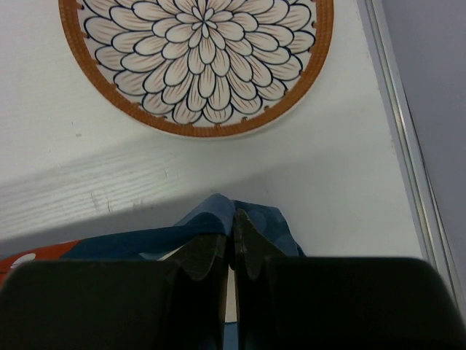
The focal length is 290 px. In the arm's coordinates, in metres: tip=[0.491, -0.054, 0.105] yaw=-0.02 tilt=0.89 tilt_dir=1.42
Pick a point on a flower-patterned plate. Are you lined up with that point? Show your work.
Flower-patterned plate: pixel (204, 68)
Going straight down, the gripper lands at: (214, 201)
Error right in the image ≈ -0.008 m
Error up in the image ≈ 0.111 m
Image right, in the arm's axes = (cos(yaw), sin(yaw)) = (cos(-0.02), sin(-0.02)) = (1.000, -0.020)
Image up, in the arm's axes = (-sin(yaw), cos(yaw)) = (0.020, 1.000)
Move = error right × image right + error up × image up = -0.008 × (1.000, -0.020) + 0.111 × (0.020, 1.000) = (-0.006, 0.111) m
New position = tip + move = (0.491, -0.054) + (-0.006, 0.111) = (0.485, 0.057) m
Length of the move = √((-0.006)² + 0.111²) = 0.111 m
Lined up (within 0.02 m)? 0.111 ≥ 0.02, so no
